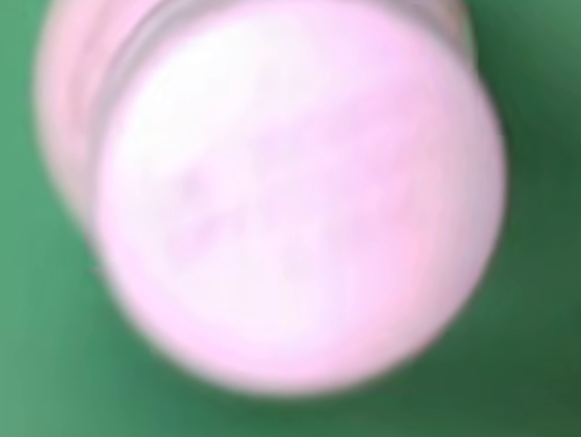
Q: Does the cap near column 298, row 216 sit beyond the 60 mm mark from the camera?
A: Yes
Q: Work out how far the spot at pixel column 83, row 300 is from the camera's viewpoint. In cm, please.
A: 27.8 cm
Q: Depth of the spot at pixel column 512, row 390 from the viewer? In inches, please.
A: 11.7 in
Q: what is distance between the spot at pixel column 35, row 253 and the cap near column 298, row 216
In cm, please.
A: 16.5 cm
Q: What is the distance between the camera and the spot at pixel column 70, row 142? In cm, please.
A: 15.0 cm
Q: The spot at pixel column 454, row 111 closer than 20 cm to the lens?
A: Yes
